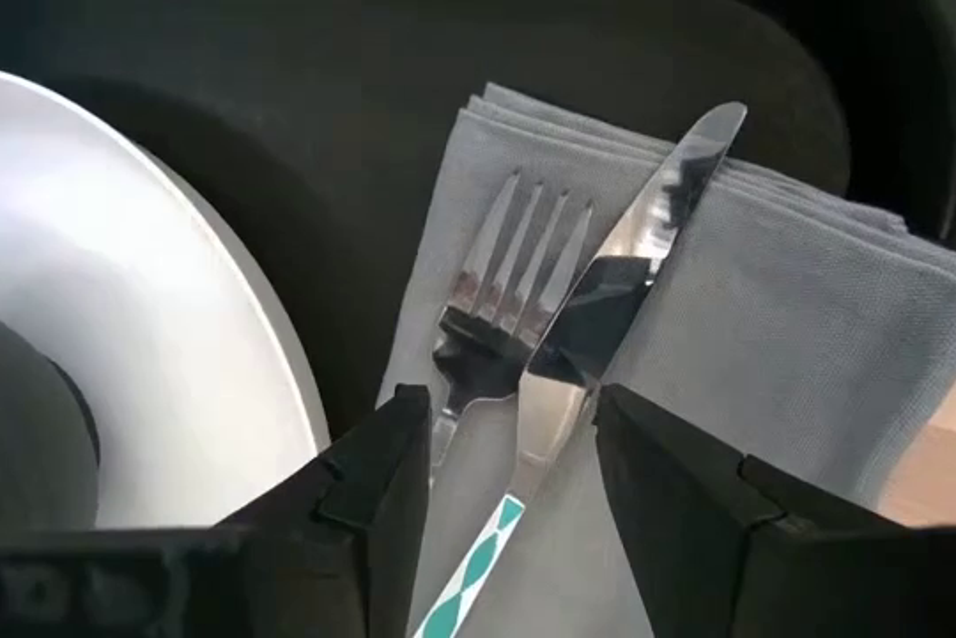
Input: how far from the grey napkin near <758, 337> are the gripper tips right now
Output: Approx. 2.2 inches
